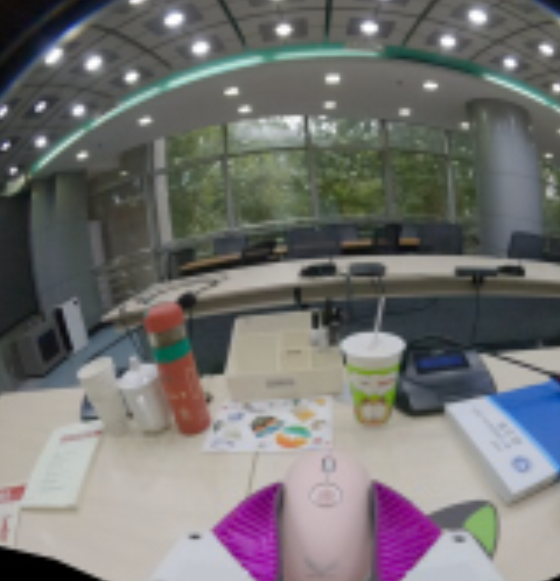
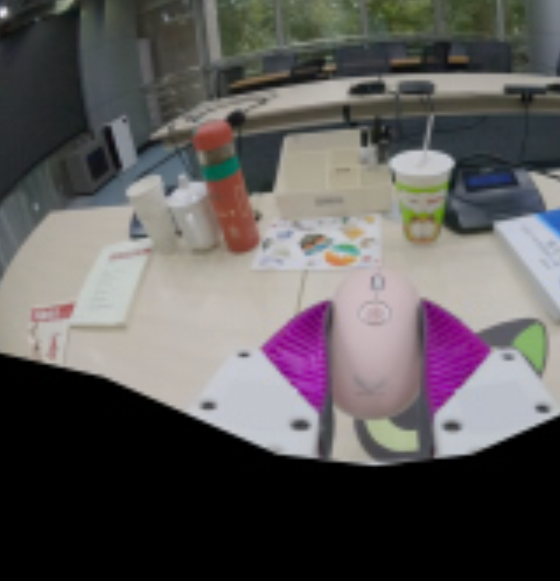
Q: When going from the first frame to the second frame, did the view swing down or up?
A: down
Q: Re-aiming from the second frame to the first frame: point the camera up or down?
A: up
